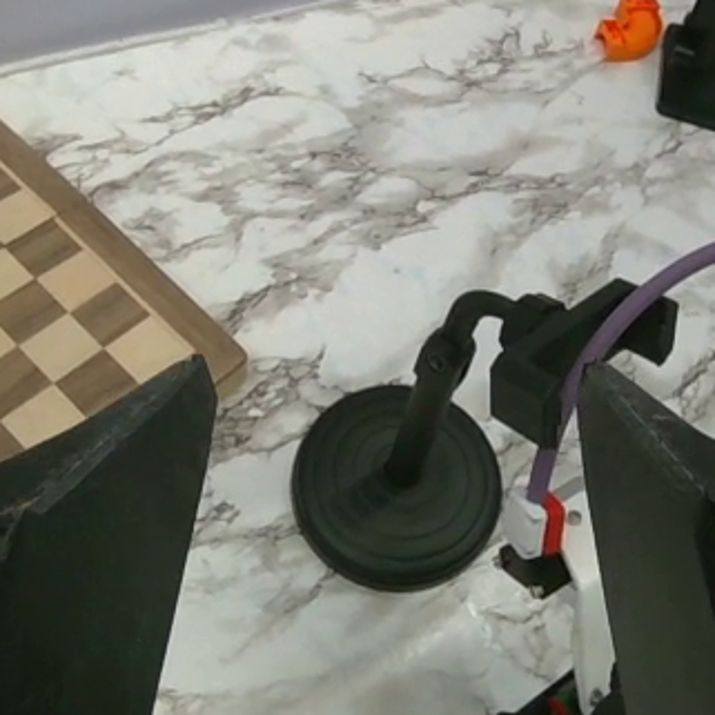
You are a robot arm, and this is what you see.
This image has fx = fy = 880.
Operator: Is the gap between the fingertips and the black round disc at (393, 537) smaller than 10 cm? Write 1 for yes and 0 for no.
Robot: 0
